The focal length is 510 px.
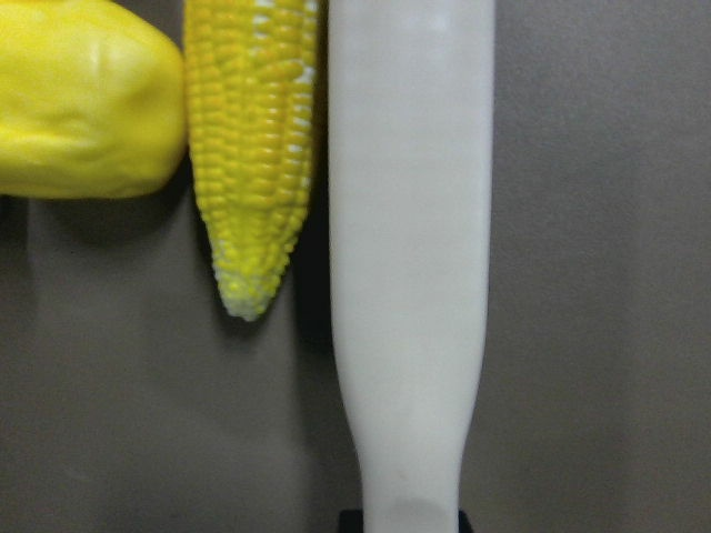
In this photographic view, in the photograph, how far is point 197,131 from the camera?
15.1 centimetres

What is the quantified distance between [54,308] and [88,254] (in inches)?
0.98

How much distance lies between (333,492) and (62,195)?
0.14m

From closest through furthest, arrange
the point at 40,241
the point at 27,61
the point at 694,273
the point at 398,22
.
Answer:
the point at 398,22, the point at 27,61, the point at 694,273, the point at 40,241

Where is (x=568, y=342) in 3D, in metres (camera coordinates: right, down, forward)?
(0.073, 0.027, 0.178)

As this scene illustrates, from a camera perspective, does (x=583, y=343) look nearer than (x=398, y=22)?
No

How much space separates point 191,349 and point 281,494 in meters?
0.06

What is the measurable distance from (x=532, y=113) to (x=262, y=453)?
0.508 feet

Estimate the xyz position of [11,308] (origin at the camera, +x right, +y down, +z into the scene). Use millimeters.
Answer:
(-133, 17, 198)

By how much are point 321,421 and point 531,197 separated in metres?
0.11

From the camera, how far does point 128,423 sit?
0.20 metres

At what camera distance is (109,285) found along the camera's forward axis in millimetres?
193

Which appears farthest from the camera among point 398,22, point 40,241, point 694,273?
point 40,241

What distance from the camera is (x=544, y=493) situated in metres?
0.18

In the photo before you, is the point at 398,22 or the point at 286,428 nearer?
the point at 398,22

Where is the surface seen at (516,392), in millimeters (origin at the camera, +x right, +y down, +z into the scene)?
(56, 45, 180)

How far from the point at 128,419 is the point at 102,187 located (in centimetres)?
9.4

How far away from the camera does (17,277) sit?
0.645ft

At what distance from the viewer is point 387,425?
117 mm

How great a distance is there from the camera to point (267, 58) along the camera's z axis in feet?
0.45

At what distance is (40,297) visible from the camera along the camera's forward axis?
7.72 inches

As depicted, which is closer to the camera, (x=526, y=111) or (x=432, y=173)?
(x=432, y=173)

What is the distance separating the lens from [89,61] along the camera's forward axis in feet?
0.45
